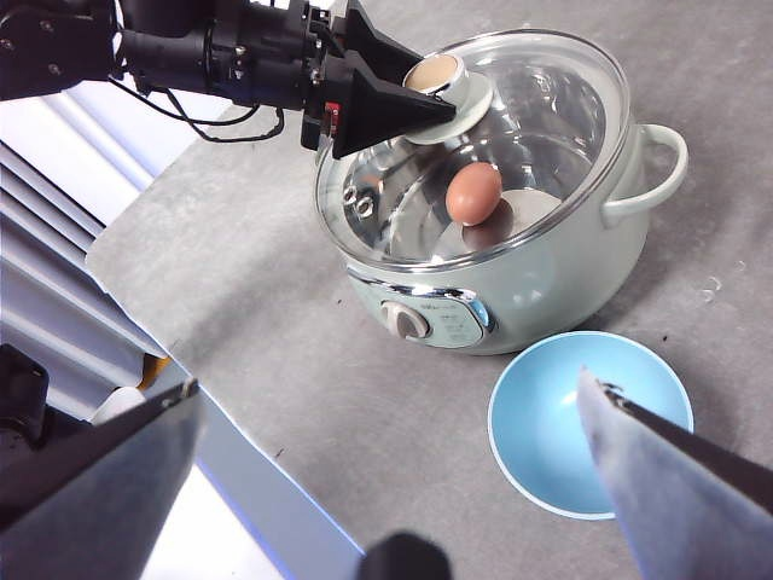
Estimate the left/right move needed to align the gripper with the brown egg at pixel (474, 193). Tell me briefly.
Just about 6.4 centimeters right.
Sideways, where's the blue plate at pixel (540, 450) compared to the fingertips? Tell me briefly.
Should be 9.9 centimeters right.
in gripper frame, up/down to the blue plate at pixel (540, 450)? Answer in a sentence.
I'd say 16.6 centimeters down.
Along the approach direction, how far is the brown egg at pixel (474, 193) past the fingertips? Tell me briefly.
About 32.0 centimeters.
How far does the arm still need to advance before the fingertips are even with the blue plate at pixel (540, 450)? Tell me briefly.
19.3 centimeters ahead.
